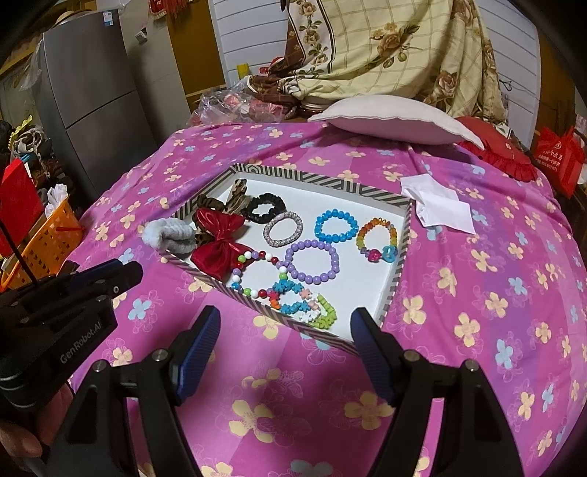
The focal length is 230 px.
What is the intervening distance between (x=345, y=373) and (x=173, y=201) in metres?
0.41

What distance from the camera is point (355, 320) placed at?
112mm

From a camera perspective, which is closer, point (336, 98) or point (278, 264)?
point (278, 264)

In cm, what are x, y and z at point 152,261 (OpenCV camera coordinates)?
(-21.0, 1.7, 31.9)

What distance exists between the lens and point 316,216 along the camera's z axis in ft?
1.08

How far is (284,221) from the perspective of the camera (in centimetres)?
33.3

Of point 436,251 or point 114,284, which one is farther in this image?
point 436,251

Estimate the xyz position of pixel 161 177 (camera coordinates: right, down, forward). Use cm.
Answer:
(-33.9, -20.4, 53.5)

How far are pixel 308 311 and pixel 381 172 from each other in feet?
1.07

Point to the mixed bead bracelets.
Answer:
[301,301]

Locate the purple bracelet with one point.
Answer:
(312, 260)

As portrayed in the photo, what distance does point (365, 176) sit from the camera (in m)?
0.40

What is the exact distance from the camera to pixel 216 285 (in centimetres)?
24.9

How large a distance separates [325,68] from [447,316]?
3.212 ft

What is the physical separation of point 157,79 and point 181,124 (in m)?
0.43

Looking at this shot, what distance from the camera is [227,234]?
0.29 metres

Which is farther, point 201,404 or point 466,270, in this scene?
point 466,270

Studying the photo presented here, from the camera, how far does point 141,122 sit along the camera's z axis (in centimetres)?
105.3

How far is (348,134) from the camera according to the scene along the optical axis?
530 mm
